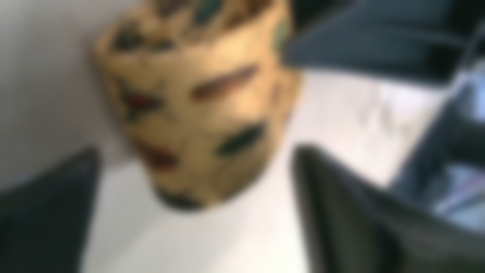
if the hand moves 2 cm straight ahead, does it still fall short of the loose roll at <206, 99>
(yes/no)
no
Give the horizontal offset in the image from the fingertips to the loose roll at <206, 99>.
0.1 cm right
